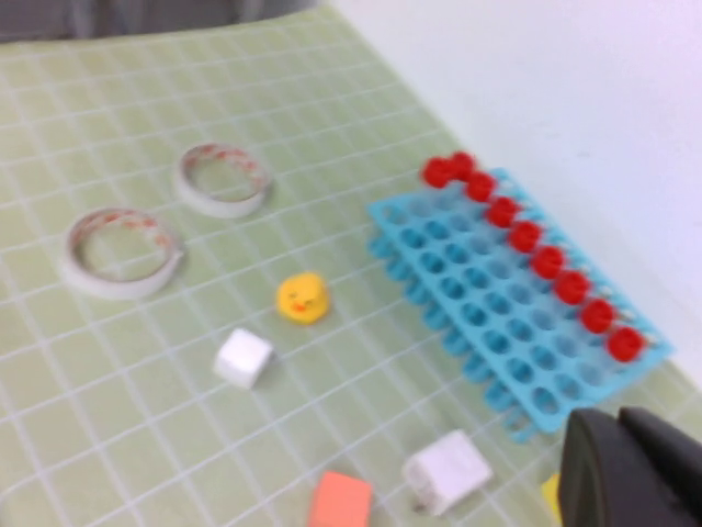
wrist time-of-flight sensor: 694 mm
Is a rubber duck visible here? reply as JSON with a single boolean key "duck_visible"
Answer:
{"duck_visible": true}
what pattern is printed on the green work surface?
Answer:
A grid of pale lines
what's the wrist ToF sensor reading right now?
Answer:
The wrist time-of-flight sensor reads 694 mm.
Estimate the distance from the camera to the spot at pixel (131, 426). Answer in mm. Just the number.
Answer:
495
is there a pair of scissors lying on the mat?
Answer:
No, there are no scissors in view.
In this picture, how far from the camera is the spot at pixel (616, 146)? Answer in mm. Just the number.
Answer:
706
Which has the larger depth value, the spot at (548, 497) or the spot at pixel (410, 236)?
Answer:
spot at pixel (410, 236)
